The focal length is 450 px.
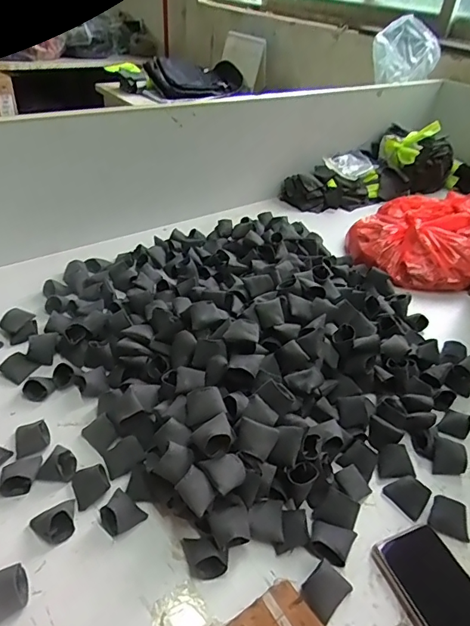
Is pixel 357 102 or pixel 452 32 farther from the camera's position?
pixel 452 32

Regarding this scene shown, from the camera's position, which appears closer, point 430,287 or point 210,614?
point 210,614

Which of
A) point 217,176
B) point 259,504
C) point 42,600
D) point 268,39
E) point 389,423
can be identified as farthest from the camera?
point 268,39

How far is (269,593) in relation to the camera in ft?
1.368

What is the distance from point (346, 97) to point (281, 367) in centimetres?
81.3

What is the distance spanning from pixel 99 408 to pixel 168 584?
0.224 meters

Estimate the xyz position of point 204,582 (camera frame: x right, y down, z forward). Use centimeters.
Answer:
(-2.9, 25.7, 43.3)

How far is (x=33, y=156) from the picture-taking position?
2.657 feet

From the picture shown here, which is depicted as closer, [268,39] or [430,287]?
[430,287]

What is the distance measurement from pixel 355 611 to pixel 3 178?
84.2cm

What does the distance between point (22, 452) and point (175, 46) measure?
2.405 m

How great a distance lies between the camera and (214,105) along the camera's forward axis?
0.921 metres

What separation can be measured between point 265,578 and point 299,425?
0.159m

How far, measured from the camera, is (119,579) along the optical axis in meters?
0.422

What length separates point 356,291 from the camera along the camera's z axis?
0.777 m

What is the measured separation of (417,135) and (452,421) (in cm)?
85.6

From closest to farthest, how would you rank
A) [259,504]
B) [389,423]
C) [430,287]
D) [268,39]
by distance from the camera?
[259,504] → [389,423] → [430,287] → [268,39]

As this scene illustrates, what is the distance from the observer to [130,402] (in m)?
0.539

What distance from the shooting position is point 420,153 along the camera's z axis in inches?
44.85

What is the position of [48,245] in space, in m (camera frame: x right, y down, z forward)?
(-0.356, -0.128, 0.864)

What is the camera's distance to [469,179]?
3.930ft

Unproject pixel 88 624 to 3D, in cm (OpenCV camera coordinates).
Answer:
(-12.7, 27.0, 39.4)

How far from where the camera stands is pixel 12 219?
2.766 ft
